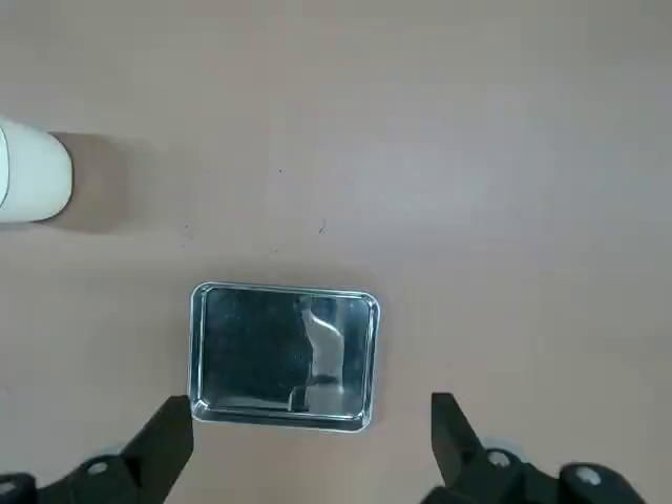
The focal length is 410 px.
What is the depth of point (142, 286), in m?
0.58
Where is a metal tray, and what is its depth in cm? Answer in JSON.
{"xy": [284, 354], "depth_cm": 58.0}
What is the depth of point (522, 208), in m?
0.57
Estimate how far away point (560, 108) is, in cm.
55.8
